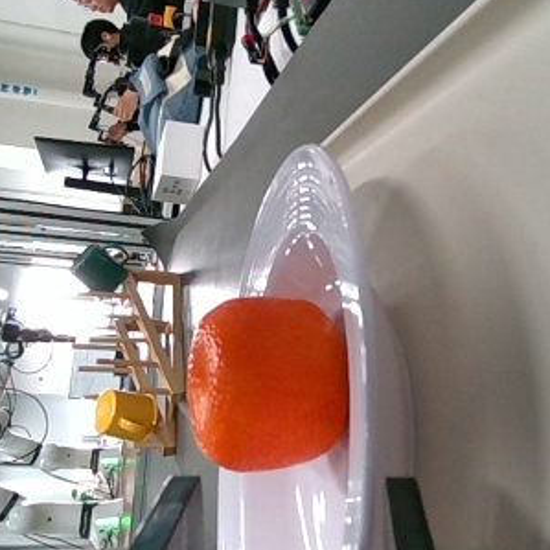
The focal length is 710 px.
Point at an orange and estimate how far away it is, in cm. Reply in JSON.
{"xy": [269, 361], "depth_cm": 25.2}
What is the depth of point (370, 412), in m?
0.164
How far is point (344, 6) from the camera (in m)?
0.374
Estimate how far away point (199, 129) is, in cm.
116.0
